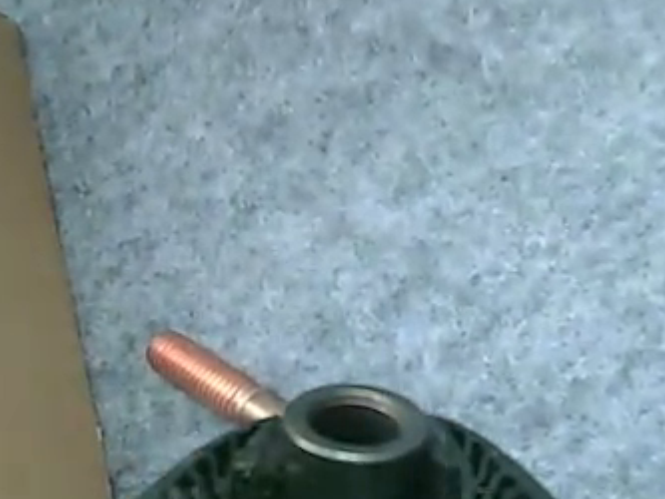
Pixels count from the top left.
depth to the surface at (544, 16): 0.177 m
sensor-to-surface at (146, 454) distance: 0.201 m
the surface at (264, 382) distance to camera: 0.191 m
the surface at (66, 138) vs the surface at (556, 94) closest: The surface at (556, 94)
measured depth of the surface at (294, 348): 0.189 m
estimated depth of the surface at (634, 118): 0.165 m
